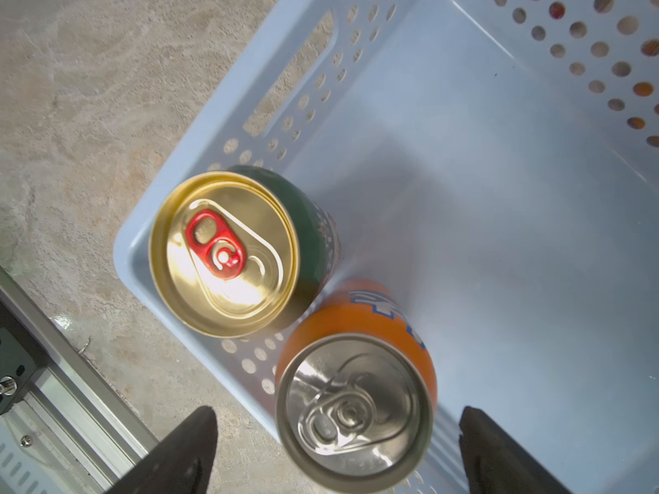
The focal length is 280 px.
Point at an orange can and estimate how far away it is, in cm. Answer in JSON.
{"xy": [356, 381], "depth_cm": 9.7}
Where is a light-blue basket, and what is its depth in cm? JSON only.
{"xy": [529, 189], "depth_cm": 18.7}
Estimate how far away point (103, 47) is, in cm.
22.2
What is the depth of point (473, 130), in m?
0.189
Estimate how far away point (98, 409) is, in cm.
24.7
